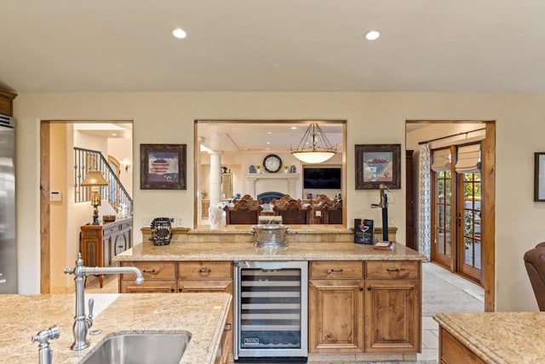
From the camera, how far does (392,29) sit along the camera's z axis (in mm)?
2529

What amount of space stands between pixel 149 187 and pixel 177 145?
53cm

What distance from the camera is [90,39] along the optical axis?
2.66 meters

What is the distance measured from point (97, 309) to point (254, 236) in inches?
74.8

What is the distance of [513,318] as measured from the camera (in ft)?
4.84

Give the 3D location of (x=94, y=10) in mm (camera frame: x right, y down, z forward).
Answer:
(-1283, -1231, 2355)

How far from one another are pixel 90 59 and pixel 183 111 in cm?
93

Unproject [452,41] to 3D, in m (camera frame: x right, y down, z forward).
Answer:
(1.47, -1.15, 2.67)

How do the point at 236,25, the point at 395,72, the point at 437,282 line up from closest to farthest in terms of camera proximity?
1. the point at 236,25
2. the point at 395,72
3. the point at 437,282

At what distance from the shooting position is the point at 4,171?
323 centimetres

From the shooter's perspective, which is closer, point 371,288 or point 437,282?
point 371,288

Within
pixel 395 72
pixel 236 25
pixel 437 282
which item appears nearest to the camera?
pixel 236 25

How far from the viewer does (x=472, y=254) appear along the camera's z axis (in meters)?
5.18

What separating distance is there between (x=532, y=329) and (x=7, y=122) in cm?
435

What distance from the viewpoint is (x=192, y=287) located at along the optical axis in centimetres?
279

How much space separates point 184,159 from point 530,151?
362 centimetres

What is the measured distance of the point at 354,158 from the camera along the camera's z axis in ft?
11.4

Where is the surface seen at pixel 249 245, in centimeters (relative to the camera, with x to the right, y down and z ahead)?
(-23, 63, 330)

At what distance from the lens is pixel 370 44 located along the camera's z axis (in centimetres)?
271

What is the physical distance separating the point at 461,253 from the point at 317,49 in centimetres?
446

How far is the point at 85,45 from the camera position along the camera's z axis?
2.74 m

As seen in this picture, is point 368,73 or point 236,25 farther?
point 368,73

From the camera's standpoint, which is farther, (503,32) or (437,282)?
(437,282)
